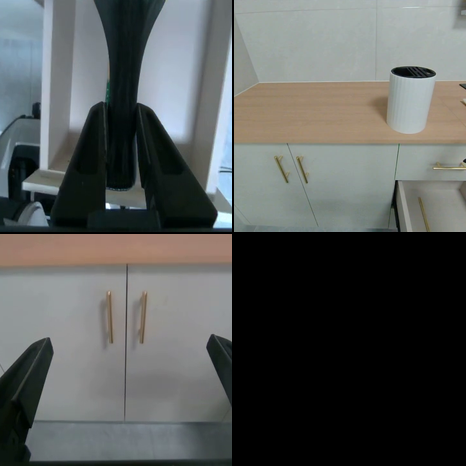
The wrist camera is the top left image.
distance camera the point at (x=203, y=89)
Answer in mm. about 519mm
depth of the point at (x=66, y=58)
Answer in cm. about 49.4cm
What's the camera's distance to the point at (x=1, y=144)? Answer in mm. about 782mm
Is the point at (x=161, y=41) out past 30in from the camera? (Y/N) N
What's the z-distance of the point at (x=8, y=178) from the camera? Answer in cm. about 77.5cm
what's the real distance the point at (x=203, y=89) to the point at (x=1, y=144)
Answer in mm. about 719mm
